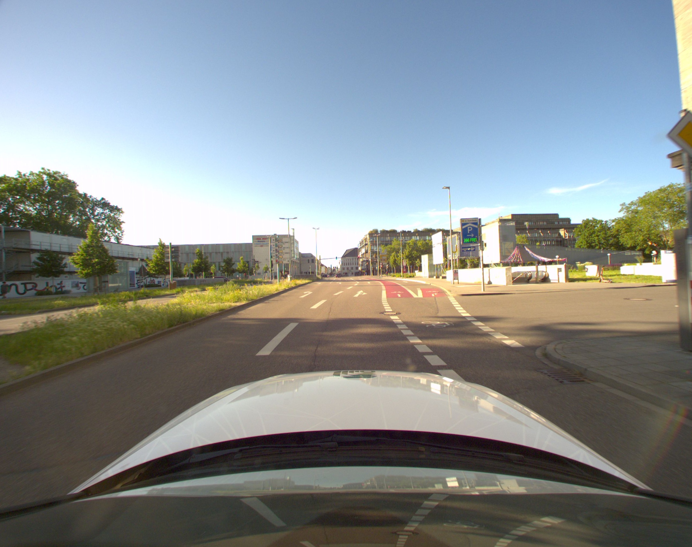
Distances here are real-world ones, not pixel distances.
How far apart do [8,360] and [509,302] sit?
566 inches

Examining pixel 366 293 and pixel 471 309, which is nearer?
pixel 471 309

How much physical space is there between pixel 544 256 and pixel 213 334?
76.2 meters

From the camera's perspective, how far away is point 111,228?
55.2 m

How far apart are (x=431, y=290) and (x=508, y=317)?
1012cm

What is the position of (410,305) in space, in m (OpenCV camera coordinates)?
(2.57, 1.42, 11.11)

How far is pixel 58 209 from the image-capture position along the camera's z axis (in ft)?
155

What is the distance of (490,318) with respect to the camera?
26.1 ft

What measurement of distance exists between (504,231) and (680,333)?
7382cm

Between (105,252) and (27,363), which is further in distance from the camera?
(105,252)

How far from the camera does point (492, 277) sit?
22.6 metres

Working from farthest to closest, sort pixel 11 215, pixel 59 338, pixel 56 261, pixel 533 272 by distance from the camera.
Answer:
1. pixel 11 215
2. pixel 56 261
3. pixel 533 272
4. pixel 59 338

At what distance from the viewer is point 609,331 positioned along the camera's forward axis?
5830mm

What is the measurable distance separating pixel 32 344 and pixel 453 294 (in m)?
15.0

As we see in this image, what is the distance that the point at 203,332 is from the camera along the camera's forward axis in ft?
21.9

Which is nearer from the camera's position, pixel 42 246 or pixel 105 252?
pixel 105 252

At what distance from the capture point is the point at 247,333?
21.4 feet

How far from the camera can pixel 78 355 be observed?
4.59 metres

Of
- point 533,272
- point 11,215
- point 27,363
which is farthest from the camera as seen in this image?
point 11,215

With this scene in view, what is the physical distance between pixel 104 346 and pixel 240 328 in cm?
267

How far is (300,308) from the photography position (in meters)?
10.6

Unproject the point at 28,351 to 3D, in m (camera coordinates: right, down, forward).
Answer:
(-6.14, 1.50, 4.94)

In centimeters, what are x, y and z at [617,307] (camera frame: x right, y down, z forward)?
(898, 116, 872)
